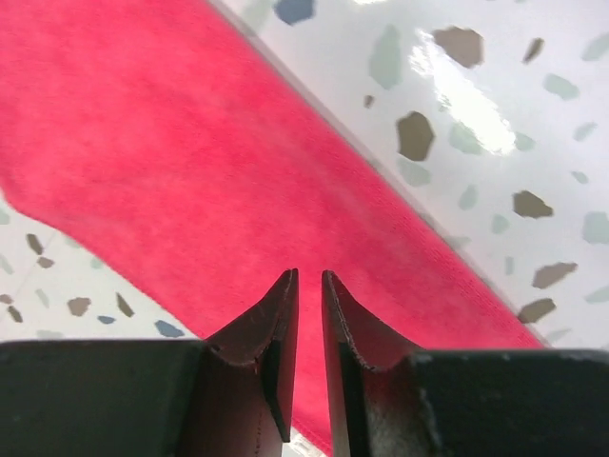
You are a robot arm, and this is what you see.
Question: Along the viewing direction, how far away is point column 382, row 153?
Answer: approximately 16.6 cm

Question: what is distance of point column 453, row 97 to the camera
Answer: approximately 15.2 cm

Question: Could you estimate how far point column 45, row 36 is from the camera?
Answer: approximately 15.9 cm

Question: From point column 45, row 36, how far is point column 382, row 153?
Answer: approximately 15.4 cm

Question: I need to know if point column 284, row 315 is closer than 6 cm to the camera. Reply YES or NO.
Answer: NO

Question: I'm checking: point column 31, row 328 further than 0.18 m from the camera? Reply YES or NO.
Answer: YES

